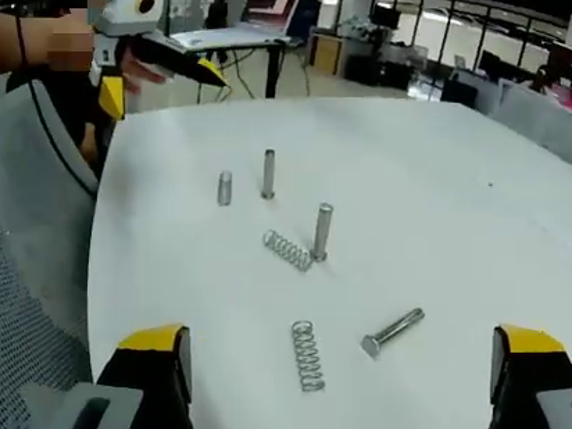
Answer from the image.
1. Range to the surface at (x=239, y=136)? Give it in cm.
48.8
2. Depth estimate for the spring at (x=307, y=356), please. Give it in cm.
19.0
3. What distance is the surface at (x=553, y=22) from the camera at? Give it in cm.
256.9
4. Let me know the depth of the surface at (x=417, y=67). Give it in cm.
474.2
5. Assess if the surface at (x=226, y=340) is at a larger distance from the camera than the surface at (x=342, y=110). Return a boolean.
False
